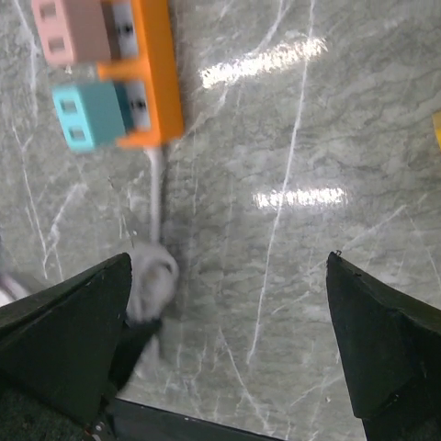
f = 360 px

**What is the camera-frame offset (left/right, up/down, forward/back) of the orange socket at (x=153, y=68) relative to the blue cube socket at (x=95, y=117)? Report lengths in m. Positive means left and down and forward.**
(-0.034, -0.038, +0.015)

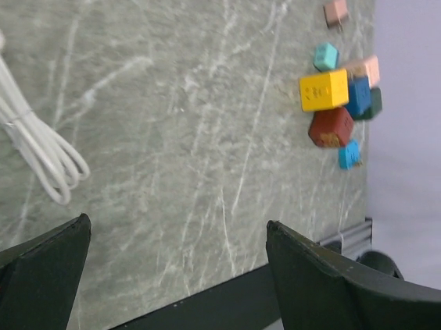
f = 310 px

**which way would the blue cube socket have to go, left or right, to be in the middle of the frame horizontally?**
left

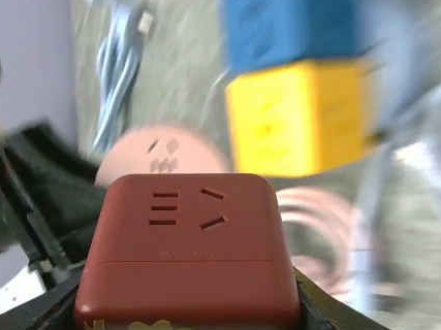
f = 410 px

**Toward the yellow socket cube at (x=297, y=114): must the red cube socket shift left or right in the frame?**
right

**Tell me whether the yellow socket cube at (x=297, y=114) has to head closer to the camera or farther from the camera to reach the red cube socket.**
closer

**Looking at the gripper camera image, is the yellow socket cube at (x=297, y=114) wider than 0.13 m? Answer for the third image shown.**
No.

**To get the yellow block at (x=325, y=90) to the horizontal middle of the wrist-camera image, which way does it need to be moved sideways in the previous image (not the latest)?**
left

